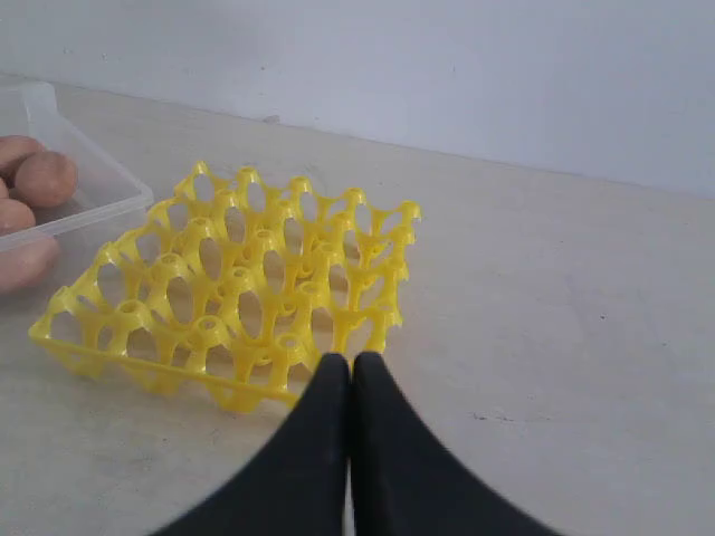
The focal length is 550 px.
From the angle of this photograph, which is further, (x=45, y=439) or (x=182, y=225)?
(x=182, y=225)

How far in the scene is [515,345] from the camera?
0.398m

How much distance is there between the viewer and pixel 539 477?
310 mm

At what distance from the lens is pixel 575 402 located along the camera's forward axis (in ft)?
1.176

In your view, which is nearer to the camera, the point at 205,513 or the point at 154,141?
the point at 205,513

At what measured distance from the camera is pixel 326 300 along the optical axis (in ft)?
1.212

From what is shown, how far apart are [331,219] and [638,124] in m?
0.381

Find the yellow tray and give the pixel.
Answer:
(209,326)

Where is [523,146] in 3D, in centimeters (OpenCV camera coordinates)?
(19.7, -11.6, 64.9)

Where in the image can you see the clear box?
(101, 183)

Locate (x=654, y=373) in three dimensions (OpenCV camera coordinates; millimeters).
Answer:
(209, 90, 389)

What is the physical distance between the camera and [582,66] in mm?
589

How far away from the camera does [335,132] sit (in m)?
0.687

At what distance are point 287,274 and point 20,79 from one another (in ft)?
1.762

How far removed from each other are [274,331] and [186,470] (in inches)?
4.18

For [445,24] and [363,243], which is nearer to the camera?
[363,243]

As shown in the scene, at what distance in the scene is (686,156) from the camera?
0.618 metres

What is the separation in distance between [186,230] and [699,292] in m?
0.432

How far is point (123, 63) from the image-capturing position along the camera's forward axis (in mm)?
693
